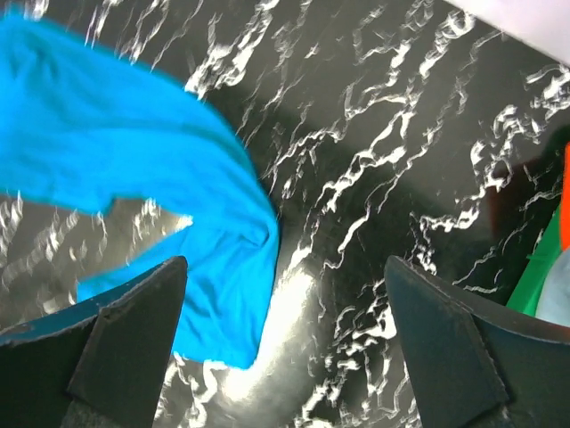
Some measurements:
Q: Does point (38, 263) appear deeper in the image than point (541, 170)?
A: Yes
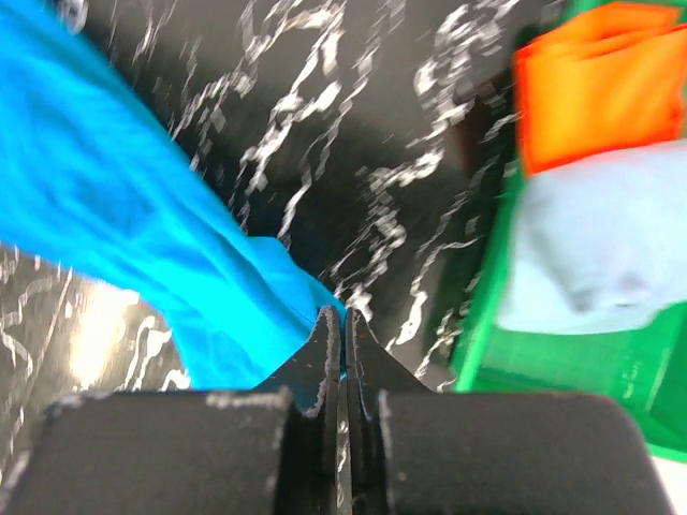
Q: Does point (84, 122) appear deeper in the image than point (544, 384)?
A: No
